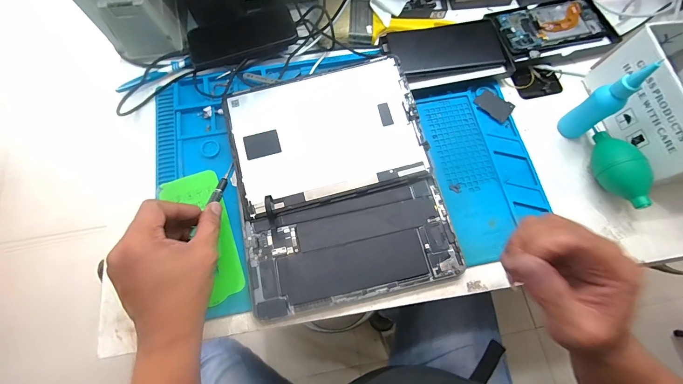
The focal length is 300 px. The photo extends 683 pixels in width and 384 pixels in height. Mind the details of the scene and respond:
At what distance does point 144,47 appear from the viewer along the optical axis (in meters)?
0.428

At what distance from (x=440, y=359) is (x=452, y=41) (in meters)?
0.487

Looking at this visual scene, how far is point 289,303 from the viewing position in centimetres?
34.1

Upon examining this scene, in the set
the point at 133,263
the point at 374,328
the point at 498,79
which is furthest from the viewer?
the point at 374,328

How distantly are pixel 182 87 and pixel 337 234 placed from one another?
29.7 centimetres

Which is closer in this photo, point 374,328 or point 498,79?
point 498,79

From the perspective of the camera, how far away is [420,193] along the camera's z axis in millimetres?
384

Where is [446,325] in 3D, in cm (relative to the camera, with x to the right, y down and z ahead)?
(16.9, 21.6, 49.2)

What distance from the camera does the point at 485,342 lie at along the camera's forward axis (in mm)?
478

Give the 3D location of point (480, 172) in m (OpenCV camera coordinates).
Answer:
(0.182, -0.026, 0.400)

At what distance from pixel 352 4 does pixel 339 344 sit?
95.4cm

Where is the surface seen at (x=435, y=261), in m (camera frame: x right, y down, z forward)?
(0.110, 0.081, 0.356)

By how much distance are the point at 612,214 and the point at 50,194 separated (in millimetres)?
1921

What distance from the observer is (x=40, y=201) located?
1.311 meters

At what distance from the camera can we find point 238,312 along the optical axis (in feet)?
1.128

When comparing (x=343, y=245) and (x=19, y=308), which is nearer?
(x=343, y=245)

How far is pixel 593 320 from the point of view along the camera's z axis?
0.221m

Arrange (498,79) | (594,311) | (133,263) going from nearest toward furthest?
(594,311) < (133,263) < (498,79)

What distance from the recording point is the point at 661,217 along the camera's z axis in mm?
392

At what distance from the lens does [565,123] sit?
41.5cm

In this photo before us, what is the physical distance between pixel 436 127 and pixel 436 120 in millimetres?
11

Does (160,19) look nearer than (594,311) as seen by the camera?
No

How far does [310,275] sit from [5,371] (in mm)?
1367
